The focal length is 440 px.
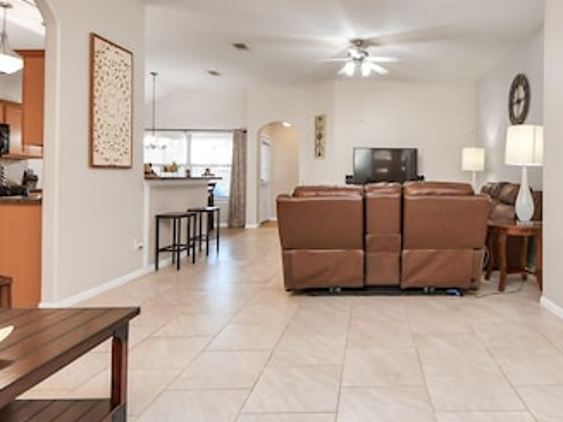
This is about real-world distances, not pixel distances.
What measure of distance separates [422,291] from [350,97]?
5.00 meters

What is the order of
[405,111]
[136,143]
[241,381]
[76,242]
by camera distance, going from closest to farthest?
[241,381] < [76,242] < [136,143] < [405,111]

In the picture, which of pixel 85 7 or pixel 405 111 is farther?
pixel 405 111

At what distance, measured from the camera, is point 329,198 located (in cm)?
352

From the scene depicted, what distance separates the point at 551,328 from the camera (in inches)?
104

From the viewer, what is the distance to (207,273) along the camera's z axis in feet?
16.3

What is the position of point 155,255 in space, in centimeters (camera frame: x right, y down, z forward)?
(-122, 44, 512)

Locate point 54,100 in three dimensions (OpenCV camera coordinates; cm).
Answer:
(-159, -83, 369)

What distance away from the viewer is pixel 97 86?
161 inches

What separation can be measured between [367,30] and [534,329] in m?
3.91

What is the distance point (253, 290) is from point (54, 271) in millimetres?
1454

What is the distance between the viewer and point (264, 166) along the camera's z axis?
9582 mm

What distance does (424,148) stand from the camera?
25.6 feet

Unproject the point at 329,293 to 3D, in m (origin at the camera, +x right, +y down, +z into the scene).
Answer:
(0.45, 0.70, 3.88)

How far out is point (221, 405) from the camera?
6.83ft

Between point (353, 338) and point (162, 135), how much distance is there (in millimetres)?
8024

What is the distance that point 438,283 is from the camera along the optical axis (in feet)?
11.7

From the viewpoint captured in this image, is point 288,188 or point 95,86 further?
point 288,188

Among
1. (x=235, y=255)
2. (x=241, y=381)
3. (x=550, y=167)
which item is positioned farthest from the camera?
(x=235, y=255)

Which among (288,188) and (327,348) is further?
(288,188)

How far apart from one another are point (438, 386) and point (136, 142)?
12.3 feet

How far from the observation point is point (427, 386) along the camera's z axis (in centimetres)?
205

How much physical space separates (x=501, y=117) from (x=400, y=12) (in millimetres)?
2590
